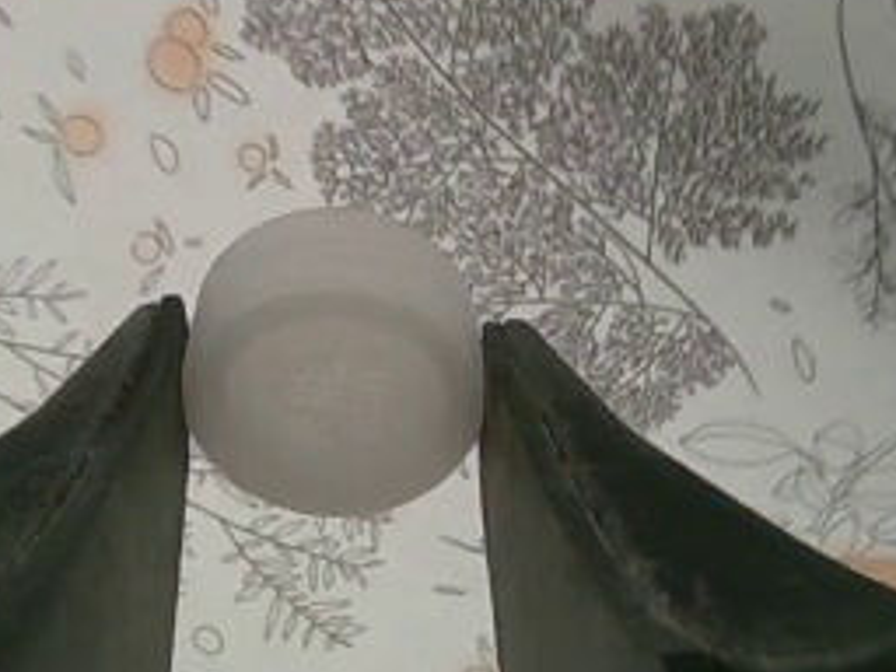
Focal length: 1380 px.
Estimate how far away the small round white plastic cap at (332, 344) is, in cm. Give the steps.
Real size ≈ 3.3 cm
Opposite edges: (332, 208), (332, 512)
Size in pixels = 512 − 208 = 304 px
Distance from the camera = focal length × real size ÷ size in pixels = 1380 × 3.3 ÷ 304 = 15.0 cm
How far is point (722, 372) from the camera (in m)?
0.265
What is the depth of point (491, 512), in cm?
13.3
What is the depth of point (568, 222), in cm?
26.7
